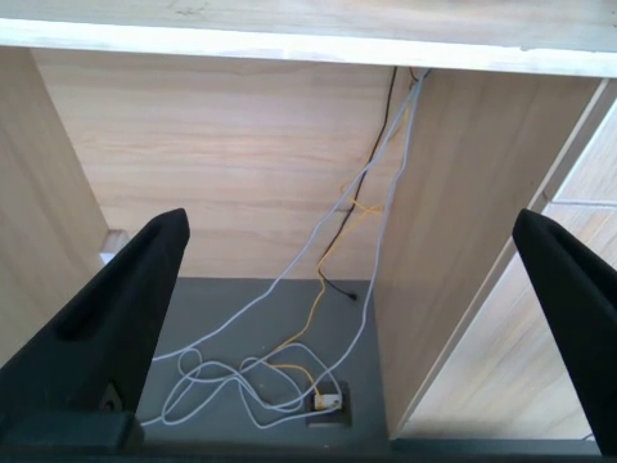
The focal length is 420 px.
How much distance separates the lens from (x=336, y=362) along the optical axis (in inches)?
45.92

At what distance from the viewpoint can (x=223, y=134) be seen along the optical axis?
3.158 ft

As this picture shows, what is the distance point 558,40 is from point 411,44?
0.09m

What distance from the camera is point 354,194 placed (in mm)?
1074

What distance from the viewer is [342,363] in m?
1.16

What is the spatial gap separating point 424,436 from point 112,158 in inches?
38.39

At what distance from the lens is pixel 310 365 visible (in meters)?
1.16

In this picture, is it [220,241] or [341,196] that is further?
[220,241]

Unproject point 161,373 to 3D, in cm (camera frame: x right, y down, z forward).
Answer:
(-39.4, 38.3, 114.6)

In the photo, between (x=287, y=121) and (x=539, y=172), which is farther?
(x=287, y=121)

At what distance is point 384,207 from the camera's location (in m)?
1.09

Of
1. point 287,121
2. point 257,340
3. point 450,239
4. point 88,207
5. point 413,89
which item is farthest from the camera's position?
point 257,340

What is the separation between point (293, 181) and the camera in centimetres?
105.7

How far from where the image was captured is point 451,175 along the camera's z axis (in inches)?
26.89

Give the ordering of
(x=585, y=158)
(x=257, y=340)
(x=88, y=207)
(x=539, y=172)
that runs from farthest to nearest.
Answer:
(x=257, y=340), (x=88, y=207), (x=539, y=172), (x=585, y=158)

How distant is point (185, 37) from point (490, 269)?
454 millimetres

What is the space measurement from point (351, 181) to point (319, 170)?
0.09m

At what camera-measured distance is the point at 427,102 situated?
0.81 meters

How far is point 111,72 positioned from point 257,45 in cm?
76.0

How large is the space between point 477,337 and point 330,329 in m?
0.65

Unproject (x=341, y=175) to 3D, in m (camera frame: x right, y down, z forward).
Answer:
(0.082, -0.137, 1.039)

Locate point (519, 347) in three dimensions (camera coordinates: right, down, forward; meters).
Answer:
(0.317, 0.174, 0.618)

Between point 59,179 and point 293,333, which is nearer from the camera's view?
point 59,179
